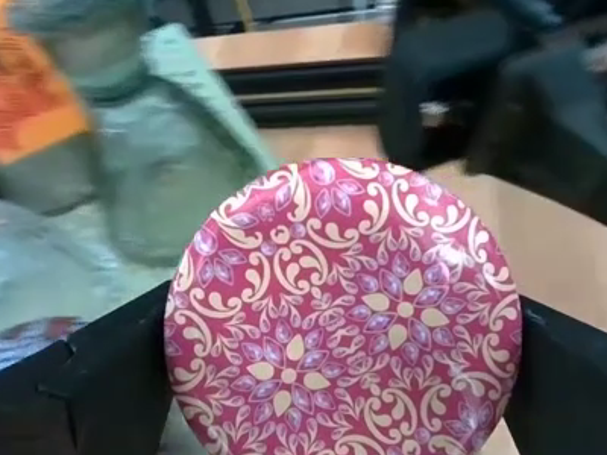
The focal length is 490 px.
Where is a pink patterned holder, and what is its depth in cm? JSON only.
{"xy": [345, 313], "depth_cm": 8.2}
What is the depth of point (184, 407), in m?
0.085
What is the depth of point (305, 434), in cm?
8.5
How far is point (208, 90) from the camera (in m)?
0.258
